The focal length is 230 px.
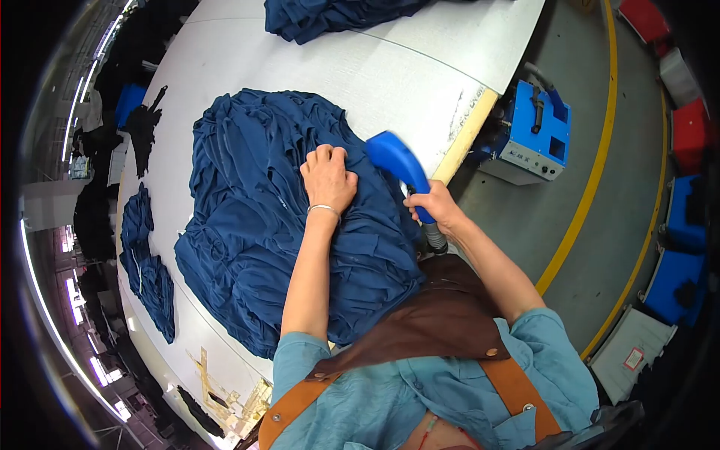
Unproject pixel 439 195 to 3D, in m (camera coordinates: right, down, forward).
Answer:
(0.116, -0.040, 0.388)

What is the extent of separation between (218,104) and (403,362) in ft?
2.421

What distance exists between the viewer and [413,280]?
1.552 feet

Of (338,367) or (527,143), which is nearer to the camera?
(338,367)

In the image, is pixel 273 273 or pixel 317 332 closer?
pixel 317 332

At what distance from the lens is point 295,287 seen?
13.70 inches

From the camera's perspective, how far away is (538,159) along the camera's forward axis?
0.665 metres

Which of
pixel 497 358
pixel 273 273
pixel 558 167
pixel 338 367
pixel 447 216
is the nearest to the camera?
pixel 497 358

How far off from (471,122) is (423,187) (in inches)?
8.62

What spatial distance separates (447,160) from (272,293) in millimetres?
480

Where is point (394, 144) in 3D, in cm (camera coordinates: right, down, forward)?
(3.8, -13.0, 39.2)

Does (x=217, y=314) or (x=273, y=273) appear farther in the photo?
(x=217, y=314)

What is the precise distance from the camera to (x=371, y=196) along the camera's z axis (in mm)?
454

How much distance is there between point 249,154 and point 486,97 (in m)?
0.551

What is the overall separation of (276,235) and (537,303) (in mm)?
518

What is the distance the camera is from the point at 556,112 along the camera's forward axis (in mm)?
610

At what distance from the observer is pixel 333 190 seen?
37.9 centimetres

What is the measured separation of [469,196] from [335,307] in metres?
1.032

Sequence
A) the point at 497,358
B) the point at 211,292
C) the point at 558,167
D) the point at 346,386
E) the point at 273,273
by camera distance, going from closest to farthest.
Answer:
the point at 497,358 → the point at 346,386 → the point at 273,273 → the point at 211,292 → the point at 558,167

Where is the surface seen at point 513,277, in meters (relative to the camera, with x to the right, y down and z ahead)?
(0.238, 0.100, 0.329)

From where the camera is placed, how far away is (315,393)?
0.207m

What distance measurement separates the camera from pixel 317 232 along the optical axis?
1.185 ft

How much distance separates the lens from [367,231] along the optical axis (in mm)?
420
